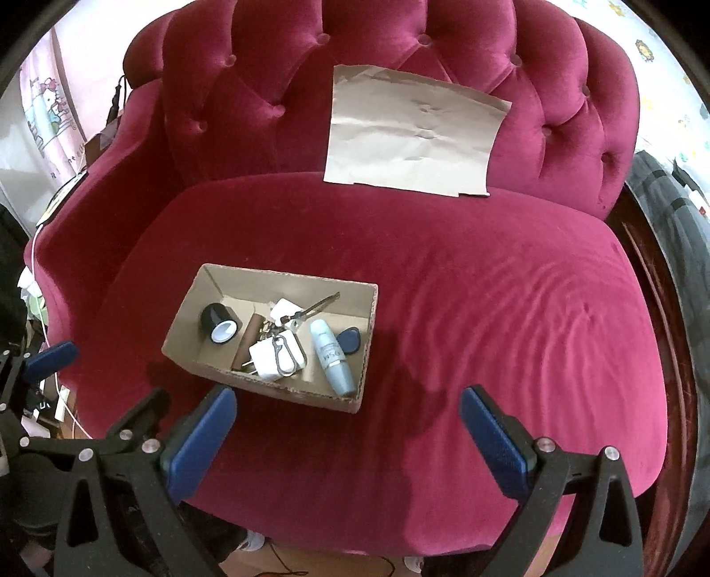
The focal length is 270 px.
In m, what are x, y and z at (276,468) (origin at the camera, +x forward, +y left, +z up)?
(0.242, 0.078, -0.169)

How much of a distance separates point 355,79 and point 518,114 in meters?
0.307

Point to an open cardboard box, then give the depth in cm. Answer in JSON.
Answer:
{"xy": [283, 393], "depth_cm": 24.0}

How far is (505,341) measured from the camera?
301 millimetres

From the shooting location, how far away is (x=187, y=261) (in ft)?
1.263

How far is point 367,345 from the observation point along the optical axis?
0.236 m

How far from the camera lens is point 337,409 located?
10.30 inches

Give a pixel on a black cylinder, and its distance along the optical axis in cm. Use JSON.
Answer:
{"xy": [217, 324], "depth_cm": 28.4}

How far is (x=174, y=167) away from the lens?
0.493 meters

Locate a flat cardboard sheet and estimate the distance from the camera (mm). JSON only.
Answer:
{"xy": [413, 133], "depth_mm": 415}

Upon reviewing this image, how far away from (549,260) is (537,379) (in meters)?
0.208

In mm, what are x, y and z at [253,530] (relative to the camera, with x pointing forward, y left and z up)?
(207, 106, -242)

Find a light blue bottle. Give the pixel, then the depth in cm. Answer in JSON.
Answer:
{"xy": [330, 353], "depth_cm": 27.3}

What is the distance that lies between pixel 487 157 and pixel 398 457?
522 millimetres

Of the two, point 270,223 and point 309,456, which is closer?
point 309,456

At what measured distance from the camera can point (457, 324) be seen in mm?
316

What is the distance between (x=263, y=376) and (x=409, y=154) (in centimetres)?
43.9

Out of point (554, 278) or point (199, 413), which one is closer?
point (199, 413)

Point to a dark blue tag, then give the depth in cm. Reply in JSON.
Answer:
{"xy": [350, 340], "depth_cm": 30.4}

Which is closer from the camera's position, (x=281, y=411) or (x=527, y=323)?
(x=281, y=411)

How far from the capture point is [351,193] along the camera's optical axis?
445 mm

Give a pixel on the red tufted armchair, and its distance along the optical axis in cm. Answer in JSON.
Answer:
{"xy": [488, 289], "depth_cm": 33.7}

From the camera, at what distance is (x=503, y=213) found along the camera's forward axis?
16.22 inches
